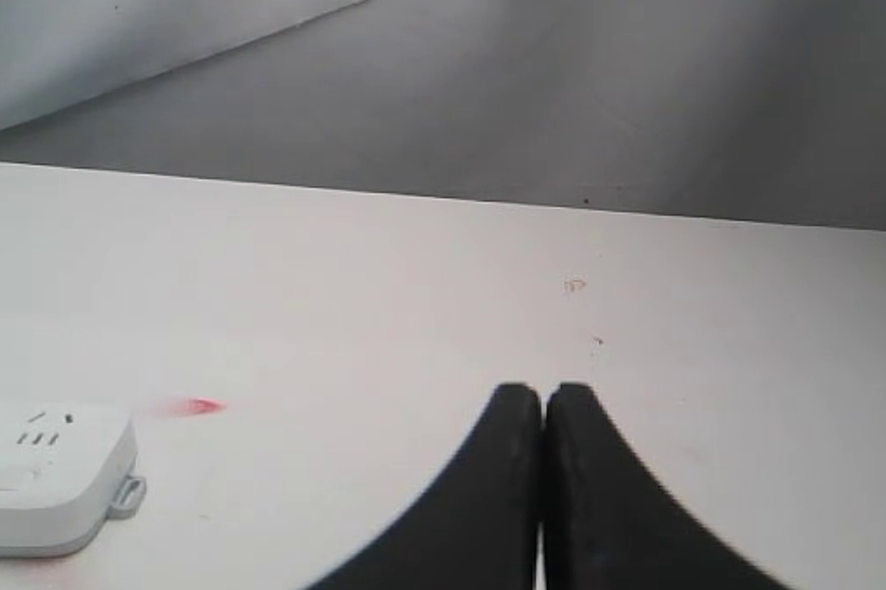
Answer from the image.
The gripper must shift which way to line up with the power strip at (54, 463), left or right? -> left
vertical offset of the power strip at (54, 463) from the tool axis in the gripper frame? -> 13.2 cm down
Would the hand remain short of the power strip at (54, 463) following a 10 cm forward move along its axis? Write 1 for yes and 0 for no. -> 1
